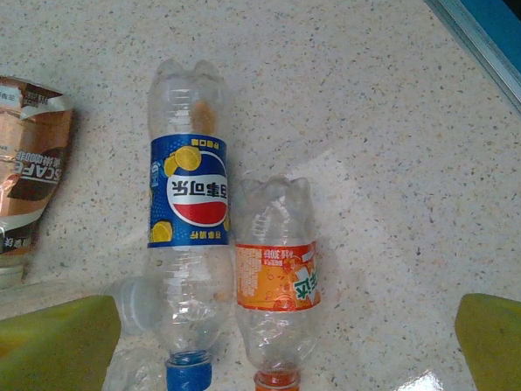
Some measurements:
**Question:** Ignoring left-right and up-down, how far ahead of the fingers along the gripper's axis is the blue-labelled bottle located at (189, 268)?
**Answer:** 10.8 centimeters

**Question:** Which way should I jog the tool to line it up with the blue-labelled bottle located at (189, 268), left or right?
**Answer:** left

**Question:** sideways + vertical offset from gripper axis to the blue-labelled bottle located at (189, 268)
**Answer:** left 6.2 centimeters, then down 7.6 centimeters

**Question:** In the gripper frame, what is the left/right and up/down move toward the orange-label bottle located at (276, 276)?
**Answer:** left 0.5 centimeters, then down 7.5 centimeters

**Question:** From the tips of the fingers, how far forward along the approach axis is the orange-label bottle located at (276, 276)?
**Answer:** 10.0 centimeters

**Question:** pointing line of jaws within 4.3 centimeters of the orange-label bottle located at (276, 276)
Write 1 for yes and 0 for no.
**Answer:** 0

